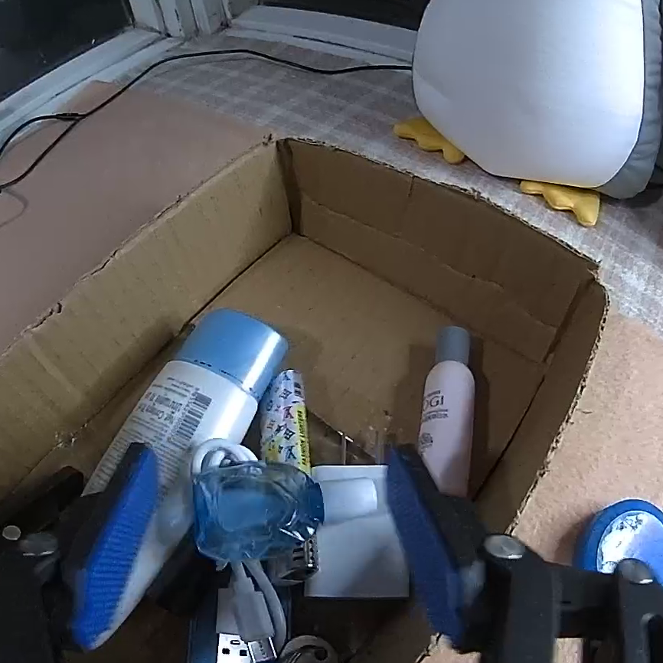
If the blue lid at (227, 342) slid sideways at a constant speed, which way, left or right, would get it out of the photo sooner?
Left.
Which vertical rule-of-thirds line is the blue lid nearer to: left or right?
Left.
